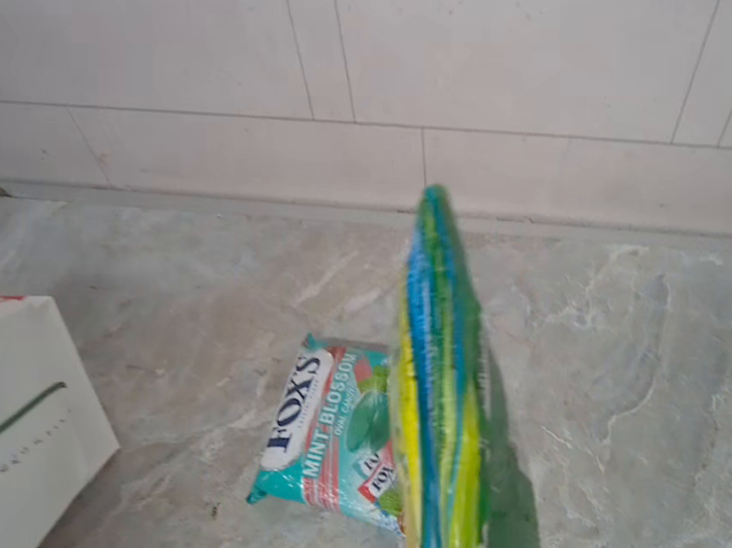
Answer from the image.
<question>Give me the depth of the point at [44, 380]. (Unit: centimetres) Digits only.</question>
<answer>38.5</answer>
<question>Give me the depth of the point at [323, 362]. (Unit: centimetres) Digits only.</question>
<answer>42.9</answer>
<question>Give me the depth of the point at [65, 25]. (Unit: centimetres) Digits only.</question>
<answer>53.9</answer>
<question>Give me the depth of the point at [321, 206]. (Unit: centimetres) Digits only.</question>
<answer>57.8</answer>
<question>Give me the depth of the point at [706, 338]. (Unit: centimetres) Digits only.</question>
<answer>42.5</answer>
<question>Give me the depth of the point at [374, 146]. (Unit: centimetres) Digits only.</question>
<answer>54.3</answer>
